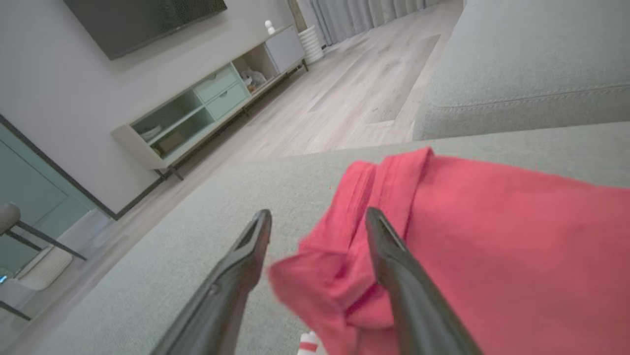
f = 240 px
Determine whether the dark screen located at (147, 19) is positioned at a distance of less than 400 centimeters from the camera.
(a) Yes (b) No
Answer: a
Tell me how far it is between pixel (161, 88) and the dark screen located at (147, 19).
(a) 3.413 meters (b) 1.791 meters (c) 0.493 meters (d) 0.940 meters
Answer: c
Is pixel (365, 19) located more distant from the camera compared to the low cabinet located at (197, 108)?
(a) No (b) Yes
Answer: b
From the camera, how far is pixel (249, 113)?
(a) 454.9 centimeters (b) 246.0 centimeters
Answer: b
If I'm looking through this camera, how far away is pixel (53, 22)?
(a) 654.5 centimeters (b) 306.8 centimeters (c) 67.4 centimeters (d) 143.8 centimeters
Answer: d
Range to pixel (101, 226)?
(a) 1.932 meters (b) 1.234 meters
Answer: a
